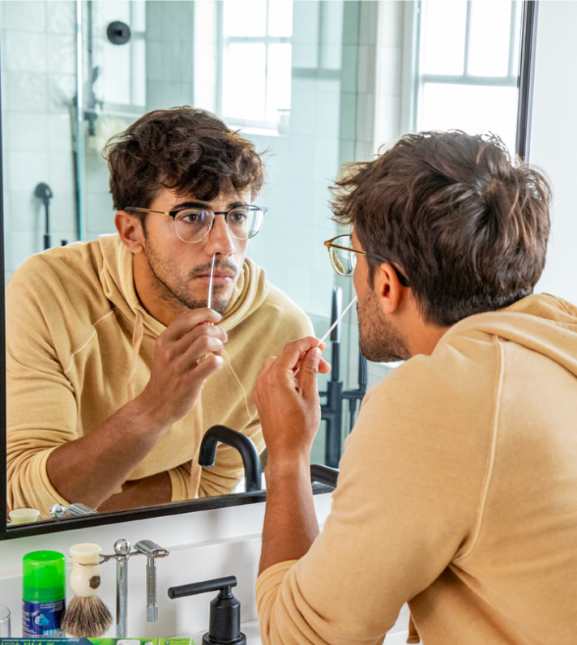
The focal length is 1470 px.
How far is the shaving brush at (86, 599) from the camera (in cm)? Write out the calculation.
Edges: (87, 543), (86, 637)
Actual span across the line of sight: about 10.8 cm
Apparent span = sqrt((87 - 86)^2 + (637 - 543)^2) = 94 px
Distance from the camera = focal length * actual span / apparent span = 1470 * 10.8 / 94 = 168.9 cm
